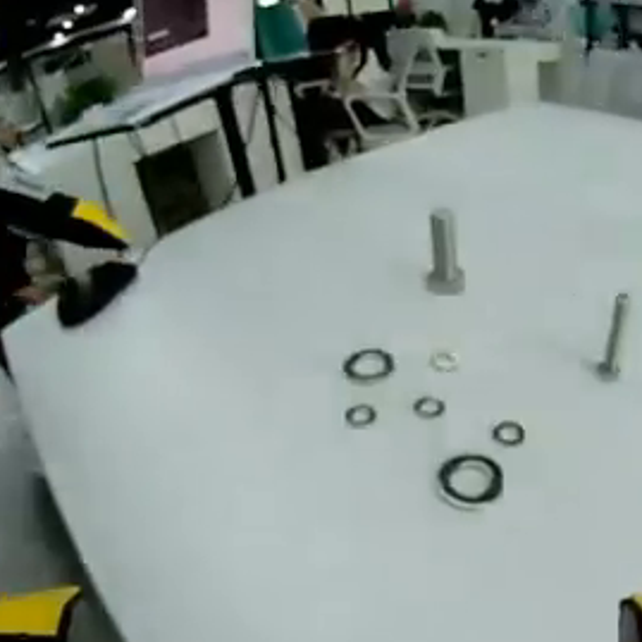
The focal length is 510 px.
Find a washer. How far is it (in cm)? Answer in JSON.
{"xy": [468, 502], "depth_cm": 23.3}
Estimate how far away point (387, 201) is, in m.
0.499
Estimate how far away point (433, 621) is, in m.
0.193
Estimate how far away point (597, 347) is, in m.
0.292
